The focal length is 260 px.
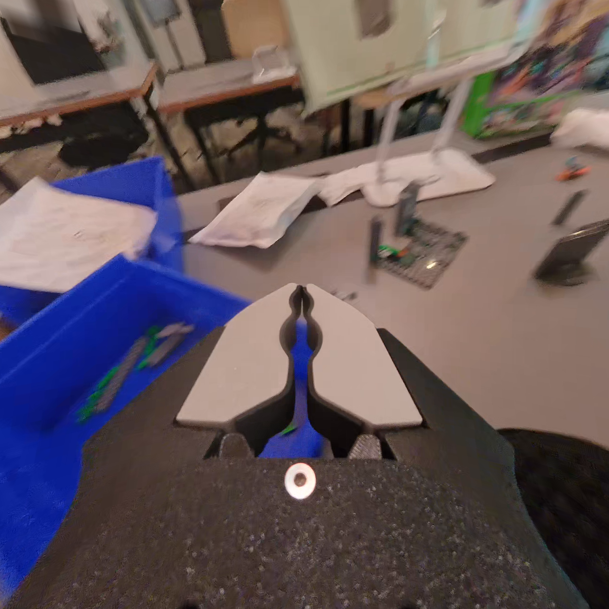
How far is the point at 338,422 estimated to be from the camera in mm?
68

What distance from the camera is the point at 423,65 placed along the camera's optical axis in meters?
0.34

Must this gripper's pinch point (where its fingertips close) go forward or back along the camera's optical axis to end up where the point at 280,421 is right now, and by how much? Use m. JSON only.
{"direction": "back", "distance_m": 0.071}

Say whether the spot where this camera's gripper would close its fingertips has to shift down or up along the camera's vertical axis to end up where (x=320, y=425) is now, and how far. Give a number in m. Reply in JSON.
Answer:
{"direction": "down", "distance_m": 0.044}

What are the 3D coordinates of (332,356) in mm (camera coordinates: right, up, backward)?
(9, -17, -83)

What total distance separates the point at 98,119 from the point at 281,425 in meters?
1.86

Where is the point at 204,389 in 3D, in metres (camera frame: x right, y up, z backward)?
(-0.028, -0.023, -0.071)

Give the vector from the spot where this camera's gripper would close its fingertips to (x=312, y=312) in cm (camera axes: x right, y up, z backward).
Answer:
(0.4, -1.3, 4.0)

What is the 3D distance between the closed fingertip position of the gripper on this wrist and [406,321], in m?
0.22

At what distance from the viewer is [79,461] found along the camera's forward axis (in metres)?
0.26

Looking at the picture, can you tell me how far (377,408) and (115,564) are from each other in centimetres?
5.7

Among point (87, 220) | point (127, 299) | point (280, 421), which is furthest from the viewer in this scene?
point (87, 220)

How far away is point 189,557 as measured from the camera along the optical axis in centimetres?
4.0

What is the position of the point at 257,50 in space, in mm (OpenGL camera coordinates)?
(-242, 1307, -1315)

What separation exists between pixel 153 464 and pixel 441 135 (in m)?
0.66

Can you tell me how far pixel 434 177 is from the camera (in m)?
0.49

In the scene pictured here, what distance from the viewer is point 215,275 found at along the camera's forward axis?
41.2 cm

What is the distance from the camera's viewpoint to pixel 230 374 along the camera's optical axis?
0.07 metres

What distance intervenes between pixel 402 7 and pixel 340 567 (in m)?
0.50

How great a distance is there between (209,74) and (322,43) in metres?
1.75

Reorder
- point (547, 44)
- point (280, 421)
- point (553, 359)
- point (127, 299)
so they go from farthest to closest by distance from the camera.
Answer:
point (547, 44) → point (127, 299) → point (553, 359) → point (280, 421)

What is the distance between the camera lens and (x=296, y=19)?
0.30 metres

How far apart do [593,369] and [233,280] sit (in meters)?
0.44

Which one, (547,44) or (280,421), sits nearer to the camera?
(280,421)

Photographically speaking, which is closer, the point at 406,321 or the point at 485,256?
the point at 406,321

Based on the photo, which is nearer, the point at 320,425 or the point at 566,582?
the point at 566,582

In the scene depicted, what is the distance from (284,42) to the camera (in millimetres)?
1331
